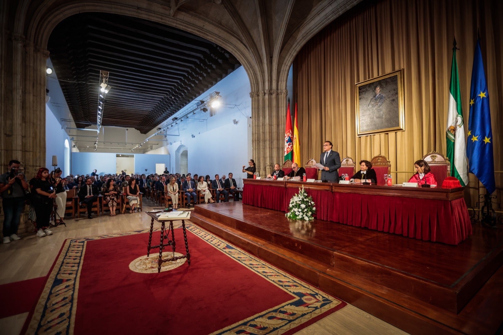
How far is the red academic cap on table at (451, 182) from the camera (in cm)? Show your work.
Edges: (441, 187), (460, 184)
Real size ~ 23.8 cm
Size in the image = sqrt((460 - 441)**2 + (187 - 184)**2) = 19 px
Focal length ~ 240 px
Distance from the camera = focal length * real size / size in the image = 240 * 23.8 / 19 = 300.6 cm
